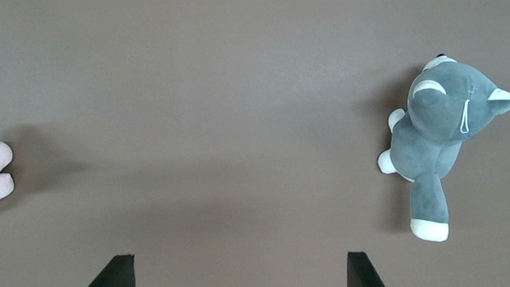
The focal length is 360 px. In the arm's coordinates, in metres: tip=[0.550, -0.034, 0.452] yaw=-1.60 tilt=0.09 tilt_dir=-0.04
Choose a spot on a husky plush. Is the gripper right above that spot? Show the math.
Husky plush: at (442, 141)
Going straight down, the gripper lands at: (256, 154)
Offset right in the image ~ 0.267 m
Offset up in the image ~ 0.028 m
Image right, in the arm's axes = (cos(yaw), sin(yaw)) = (cos(-1.60), sin(-1.60)) = (-0.029, -1.000)
Image up, in the arm's axes = (-sin(yaw), cos(yaw)) = (1.000, -0.029)
Move = offset right * image right + offset up * image up = 0.267 * (-0.029, -1.000) + 0.028 * (1.000, -0.029) = (0.020, -0.268) m
New position = tip + move = (0.550, -0.034) + (0.020, -0.268) = (0.570, -0.302) m
Length of the move = sqrt(0.020**2 + (-0.268)**2) = 0.269 m
Lined up (within 0.02 m)? 0.269 >= 0.02, so no
